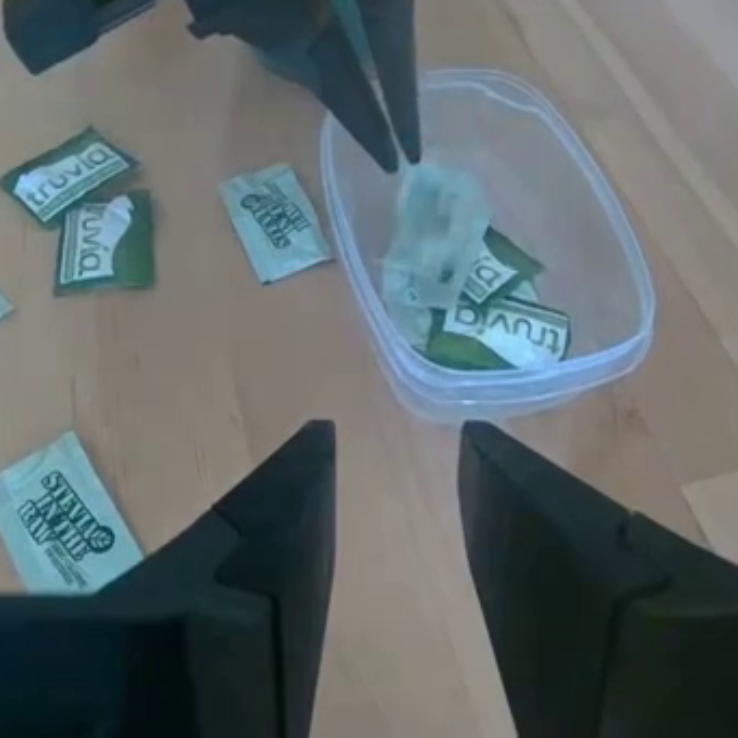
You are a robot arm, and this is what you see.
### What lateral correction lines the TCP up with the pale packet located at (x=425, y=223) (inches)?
Around 1.0 inches right.

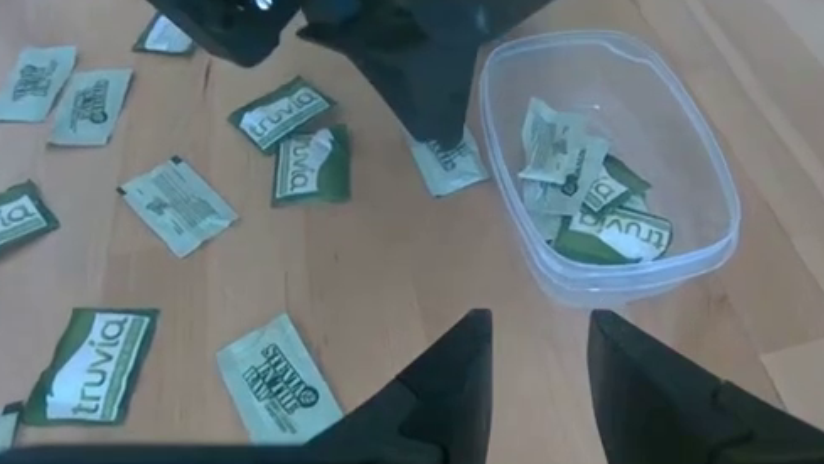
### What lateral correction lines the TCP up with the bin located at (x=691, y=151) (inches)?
Around 3.5 inches right.

